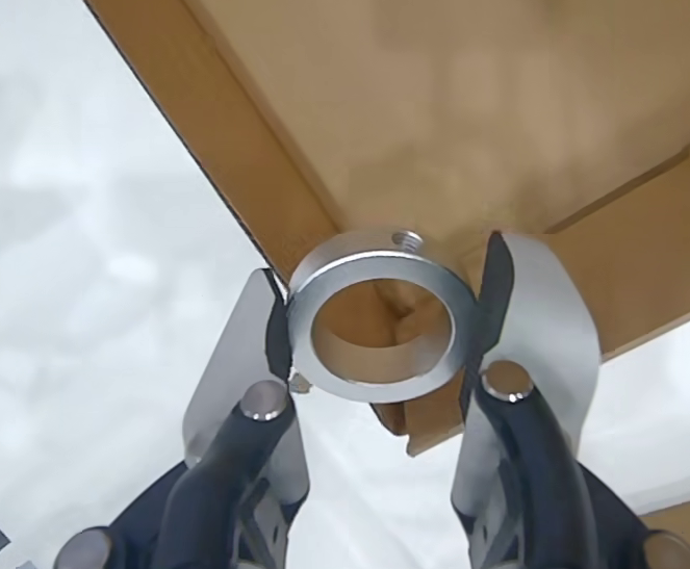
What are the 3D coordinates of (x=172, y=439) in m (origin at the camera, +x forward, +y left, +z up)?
(0.282, 0.092, -0.084)

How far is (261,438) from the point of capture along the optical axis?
8.7 cm

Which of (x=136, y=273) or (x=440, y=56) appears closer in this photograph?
(x=440, y=56)

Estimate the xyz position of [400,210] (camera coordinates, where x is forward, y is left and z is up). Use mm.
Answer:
(217, -23, 30)

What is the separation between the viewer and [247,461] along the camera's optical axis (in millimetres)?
83

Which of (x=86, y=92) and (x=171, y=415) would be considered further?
(x=171, y=415)

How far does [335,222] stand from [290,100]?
0.06m

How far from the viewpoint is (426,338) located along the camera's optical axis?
13.3 centimetres

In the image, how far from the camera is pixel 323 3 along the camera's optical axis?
0.646ft

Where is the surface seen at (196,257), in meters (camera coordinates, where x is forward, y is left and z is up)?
(0.248, 0.072, 0.011)

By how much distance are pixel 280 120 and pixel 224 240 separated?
63 millimetres

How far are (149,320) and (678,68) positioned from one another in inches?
10.49

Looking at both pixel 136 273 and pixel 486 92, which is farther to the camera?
pixel 136 273

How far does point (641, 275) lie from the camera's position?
15.6 cm

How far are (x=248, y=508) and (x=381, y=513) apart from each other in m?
0.21

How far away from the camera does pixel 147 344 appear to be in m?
0.27

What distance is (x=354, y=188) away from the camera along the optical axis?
0.716ft

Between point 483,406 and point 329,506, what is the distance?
216 millimetres

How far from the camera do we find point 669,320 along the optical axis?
13.6cm

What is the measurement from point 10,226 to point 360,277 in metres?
0.23

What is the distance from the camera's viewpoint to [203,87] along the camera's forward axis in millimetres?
192

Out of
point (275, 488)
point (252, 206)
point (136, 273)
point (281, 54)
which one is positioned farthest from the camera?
point (136, 273)

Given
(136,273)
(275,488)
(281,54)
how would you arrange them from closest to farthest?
(275,488), (281,54), (136,273)
